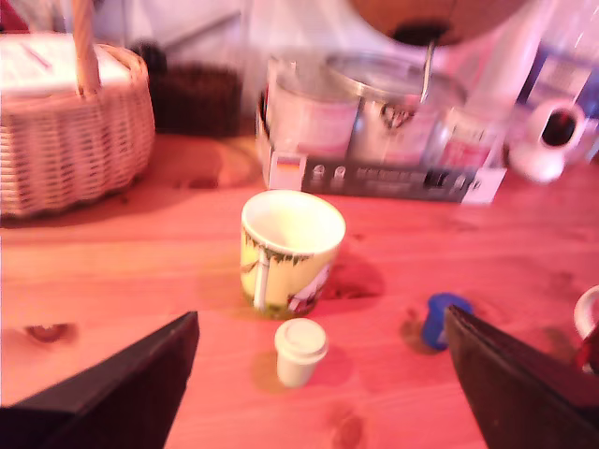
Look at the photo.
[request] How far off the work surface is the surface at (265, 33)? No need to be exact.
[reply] About 123 mm
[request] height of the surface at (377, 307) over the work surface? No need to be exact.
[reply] About 0 mm
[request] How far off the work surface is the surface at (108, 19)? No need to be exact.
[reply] About 114 mm
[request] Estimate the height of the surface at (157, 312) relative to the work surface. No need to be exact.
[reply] About 0 mm
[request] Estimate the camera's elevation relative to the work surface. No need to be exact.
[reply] About 268 mm
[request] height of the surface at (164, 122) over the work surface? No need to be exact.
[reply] About 16 mm
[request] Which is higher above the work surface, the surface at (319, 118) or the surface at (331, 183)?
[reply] The surface at (319, 118)
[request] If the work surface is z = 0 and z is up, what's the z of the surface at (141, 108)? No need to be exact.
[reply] About 86 mm
